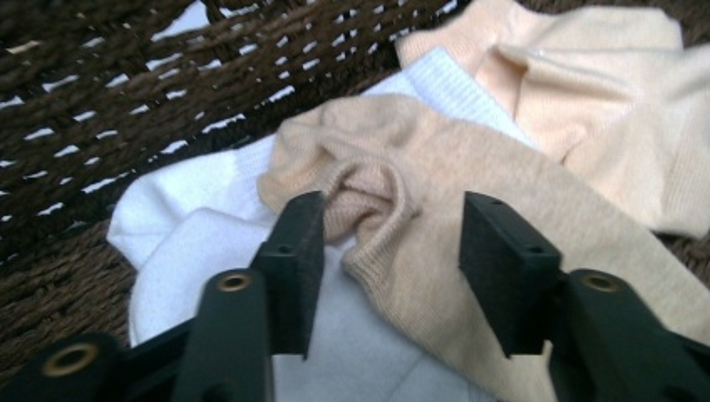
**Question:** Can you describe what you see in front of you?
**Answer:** I see white, tan and pale peach socks lying loosely in a dark brown woven basket. The tan one lies partly over the white fabric, and the pale peach one is at the upper right. My two black gripper fingers reach in from the bottom, on either side of part of the tan sock.

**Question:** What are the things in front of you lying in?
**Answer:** A dark brown woven basket

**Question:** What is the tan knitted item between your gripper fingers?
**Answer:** A sock

**Question:** Tell me the distance from the viewpoint to point x=389, y=89. I need it in m. A rough figure will do.
**Answer:** 0.15

**Question:** the depth at the paler peach sock at x=585, y=108? I need it in m. A rough figure will do.
**Answer:** 0.14

**Question:** Find the depth of point x=267, y=288. I need it in m. A rough figure will do.
**Answer:** 0.07

**Question:** the depth at the point at x=191, y=218? I need it in m. A rough figure will do.
**Answer:** 0.11

